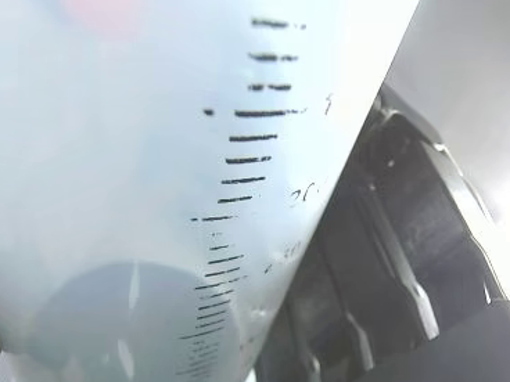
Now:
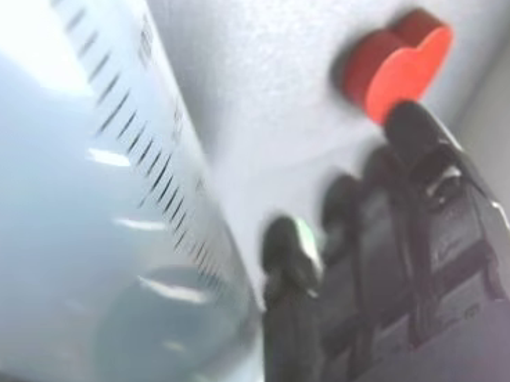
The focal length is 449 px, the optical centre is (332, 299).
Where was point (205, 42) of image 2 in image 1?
out of view
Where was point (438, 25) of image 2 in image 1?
out of view
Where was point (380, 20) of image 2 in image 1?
out of view
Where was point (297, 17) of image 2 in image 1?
out of view
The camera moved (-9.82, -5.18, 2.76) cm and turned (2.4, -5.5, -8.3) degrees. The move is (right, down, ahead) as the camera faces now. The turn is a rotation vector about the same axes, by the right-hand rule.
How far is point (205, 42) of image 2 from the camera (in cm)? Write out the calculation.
In image 1: out of view, so can't triangulate
Depth ≈ 13.5 cm
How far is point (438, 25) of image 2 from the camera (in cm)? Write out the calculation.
In image 1: out of view, so can't triangulate
Depth ≈ 19.8 cm
